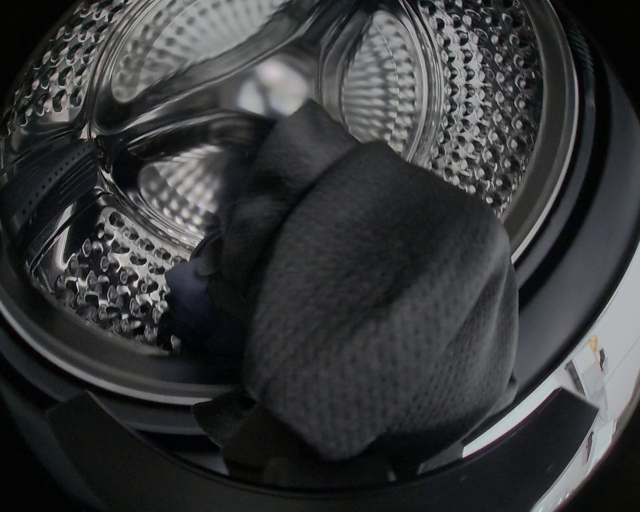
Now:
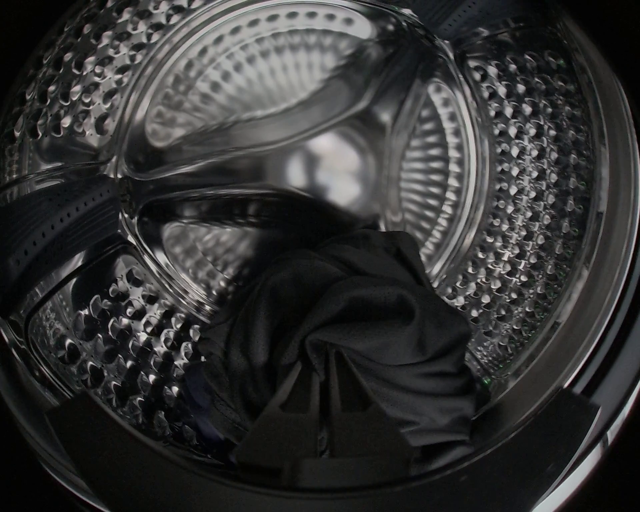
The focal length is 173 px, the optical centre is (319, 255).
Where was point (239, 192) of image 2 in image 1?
[198, 121]
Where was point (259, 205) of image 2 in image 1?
[218, 133]
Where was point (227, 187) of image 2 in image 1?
[189, 120]
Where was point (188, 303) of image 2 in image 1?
[168, 237]
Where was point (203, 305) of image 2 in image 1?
[182, 237]
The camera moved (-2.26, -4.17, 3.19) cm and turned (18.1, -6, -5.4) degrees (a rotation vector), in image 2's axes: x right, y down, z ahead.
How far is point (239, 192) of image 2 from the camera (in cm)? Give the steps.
Same point in image 1: (198, 121)
Lens distortion: too large to triangulate
Depth by eye ≈ 14.7 cm
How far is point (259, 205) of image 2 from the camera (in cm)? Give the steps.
Same point in image 1: (218, 133)
Lens distortion: too large to triangulate
Depth by eye ≈ 15.7 cm
